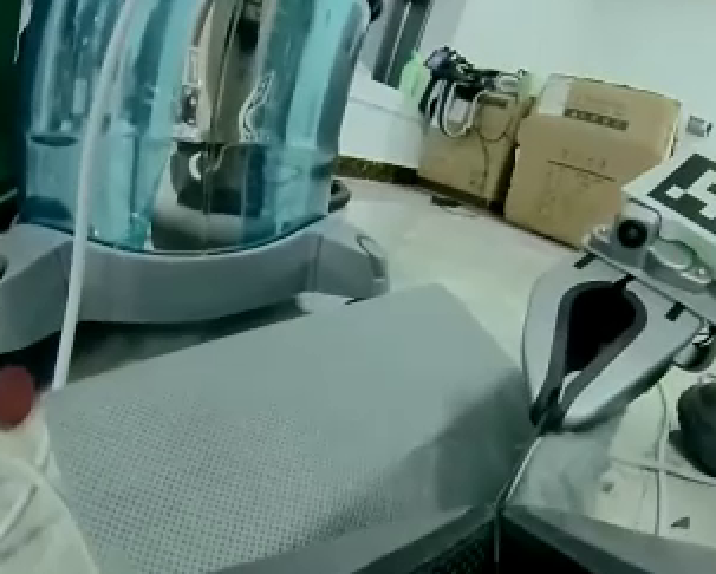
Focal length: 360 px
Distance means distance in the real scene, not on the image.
> For the log: distance between pixel column 684, row 64 and pixel column 509, row 27? A rough figure will do.
Around 1.4 m
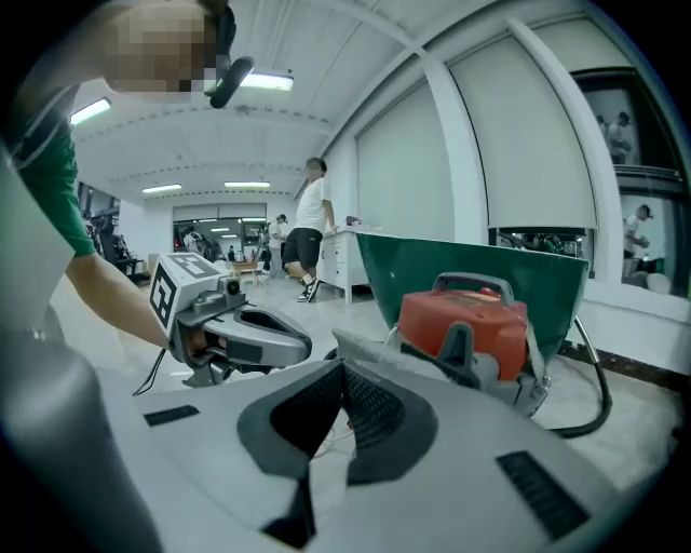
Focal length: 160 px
> For the log: distance between pixel column 384, row 281 and pixel column 461, row 233? A rough figure will do.
Around 0.8 m
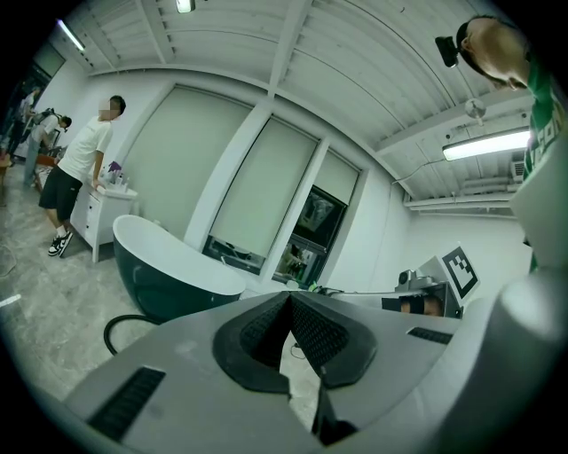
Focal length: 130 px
> For the log: distance between pixel column 402, row 170 and pixel column 256, row 218? A rough figure will do.
Around 2.4 m
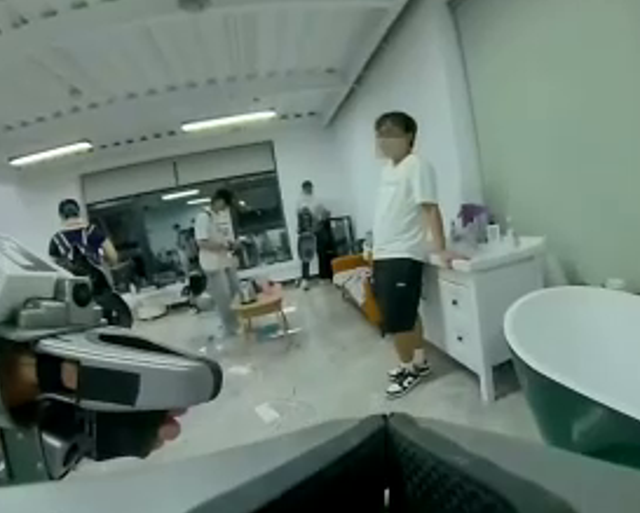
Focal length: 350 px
> For the log: distance between pixel column 540, row 174 and pixel column 472, row 59? A rough figure will do.
Around 1.0 m
